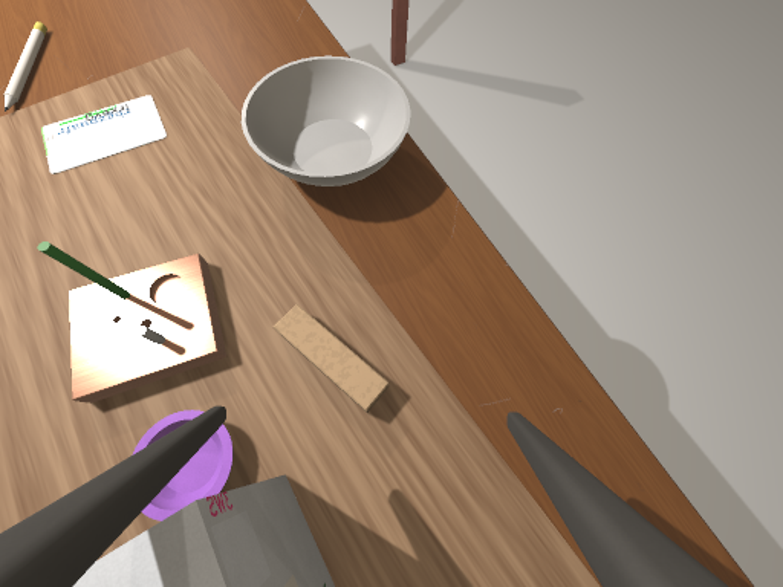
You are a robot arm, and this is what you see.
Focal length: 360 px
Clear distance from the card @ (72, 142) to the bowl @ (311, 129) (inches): 3
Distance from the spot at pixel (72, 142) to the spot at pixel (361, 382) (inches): 12
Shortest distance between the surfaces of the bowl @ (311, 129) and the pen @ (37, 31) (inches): 8
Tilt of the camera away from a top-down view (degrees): 23
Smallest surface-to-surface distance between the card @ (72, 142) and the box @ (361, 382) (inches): 8
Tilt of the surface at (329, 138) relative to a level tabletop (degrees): 0
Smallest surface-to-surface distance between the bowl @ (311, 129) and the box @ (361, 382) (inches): 3
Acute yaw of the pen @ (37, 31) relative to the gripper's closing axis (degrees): 82
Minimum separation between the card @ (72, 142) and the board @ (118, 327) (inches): 5
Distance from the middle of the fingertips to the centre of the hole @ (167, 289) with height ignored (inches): 6
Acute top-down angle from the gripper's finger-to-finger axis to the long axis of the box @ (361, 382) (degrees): 39
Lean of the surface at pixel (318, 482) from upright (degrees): 90
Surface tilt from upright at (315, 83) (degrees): 31
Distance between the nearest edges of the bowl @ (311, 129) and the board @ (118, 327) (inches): 3
